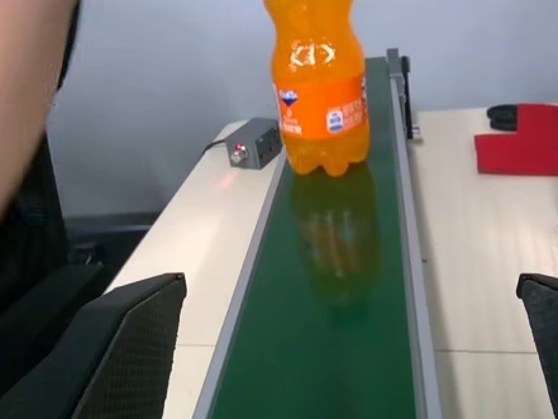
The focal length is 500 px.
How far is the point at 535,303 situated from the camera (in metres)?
0.09

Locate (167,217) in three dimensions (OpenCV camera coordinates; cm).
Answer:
(-11.3, 0.9, 51.6)

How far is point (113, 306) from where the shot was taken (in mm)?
78

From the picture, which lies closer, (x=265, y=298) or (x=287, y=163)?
(x=265, y=298)

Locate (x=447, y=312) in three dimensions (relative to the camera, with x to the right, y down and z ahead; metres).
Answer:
(0.108, 0.066, 0.312)

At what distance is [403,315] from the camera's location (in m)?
0.21

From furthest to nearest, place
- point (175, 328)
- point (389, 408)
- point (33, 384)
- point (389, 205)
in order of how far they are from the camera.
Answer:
point (389, 205), point (389, 408), point (175, 328), point (33, 384)

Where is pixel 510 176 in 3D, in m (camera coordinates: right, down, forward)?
(0.209, -0.030, 0.443)

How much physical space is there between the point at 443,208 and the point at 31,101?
32.9cm

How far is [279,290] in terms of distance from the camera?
245mm

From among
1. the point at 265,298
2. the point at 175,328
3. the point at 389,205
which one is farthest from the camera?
the point at 389,205

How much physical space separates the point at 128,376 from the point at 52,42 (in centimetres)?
38.4

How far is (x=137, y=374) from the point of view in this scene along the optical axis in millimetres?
75

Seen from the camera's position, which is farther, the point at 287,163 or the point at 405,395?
the point at 287,163

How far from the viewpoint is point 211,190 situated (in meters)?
0.54

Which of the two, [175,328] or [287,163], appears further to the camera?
[287,163]

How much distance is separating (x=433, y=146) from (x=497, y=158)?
7.1cm

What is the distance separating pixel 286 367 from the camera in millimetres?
199

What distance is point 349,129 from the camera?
0.34m

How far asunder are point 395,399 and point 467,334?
0.14 meters

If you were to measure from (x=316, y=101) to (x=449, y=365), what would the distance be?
0.609ft

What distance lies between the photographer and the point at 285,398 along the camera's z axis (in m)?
0.19

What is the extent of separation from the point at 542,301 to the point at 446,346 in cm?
21.2
